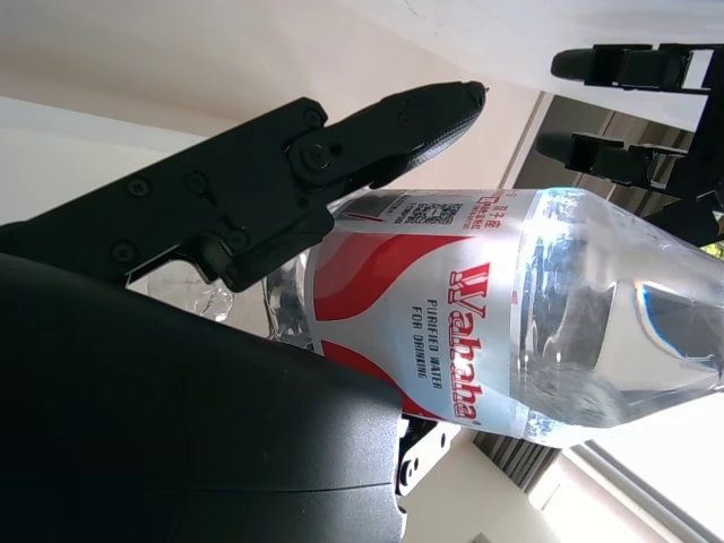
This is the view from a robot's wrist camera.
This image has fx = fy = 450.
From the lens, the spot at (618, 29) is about 28.7 cm away.
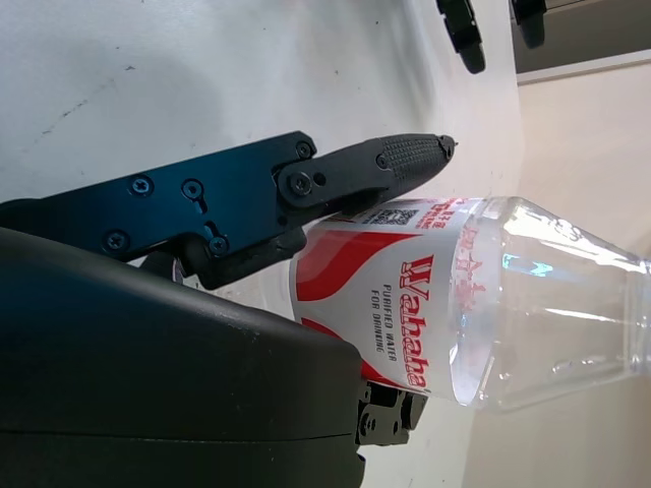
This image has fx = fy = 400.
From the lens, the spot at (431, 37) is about 38.1 cm away.
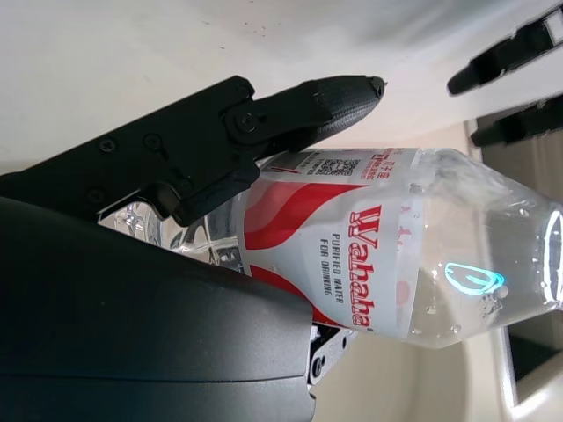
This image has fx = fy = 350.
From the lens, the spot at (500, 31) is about 29.1 cm away.
